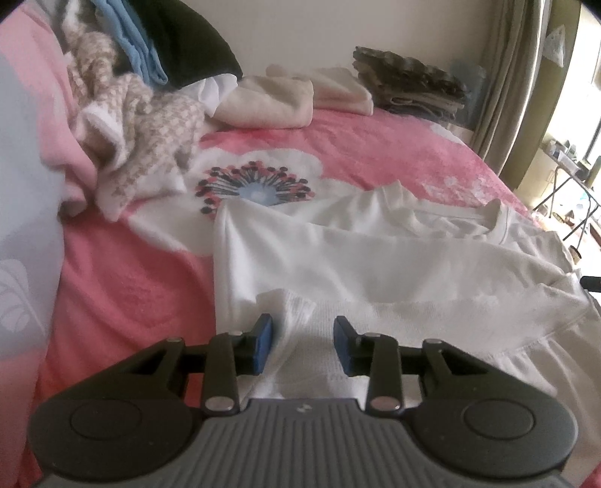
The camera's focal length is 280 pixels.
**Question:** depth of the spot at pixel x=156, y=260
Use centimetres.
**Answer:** roughly 20.1 cm

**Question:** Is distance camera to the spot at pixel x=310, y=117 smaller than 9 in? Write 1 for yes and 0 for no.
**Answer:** 0

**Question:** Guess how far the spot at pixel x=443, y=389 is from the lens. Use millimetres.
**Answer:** roughly 61 mm

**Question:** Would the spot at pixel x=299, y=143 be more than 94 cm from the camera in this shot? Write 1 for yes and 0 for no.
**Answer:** 0

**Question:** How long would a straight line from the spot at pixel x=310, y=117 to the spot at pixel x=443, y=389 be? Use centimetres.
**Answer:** roughly 45.3 cm

